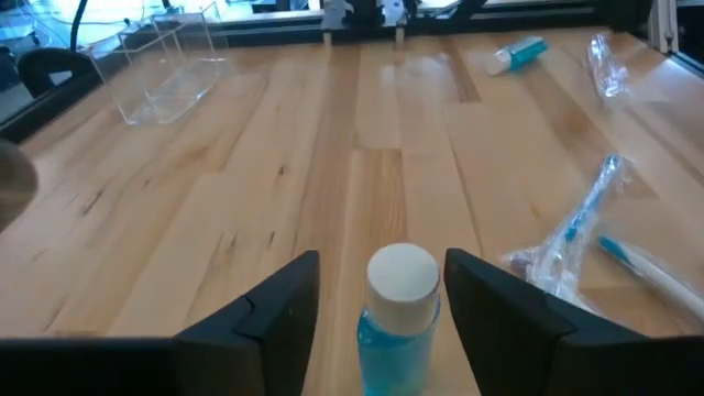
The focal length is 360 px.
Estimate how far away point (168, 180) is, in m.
0.307
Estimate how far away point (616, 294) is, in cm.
19.6
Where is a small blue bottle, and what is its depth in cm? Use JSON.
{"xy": [402, 309], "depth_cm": 10.3}
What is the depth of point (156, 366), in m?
0.035
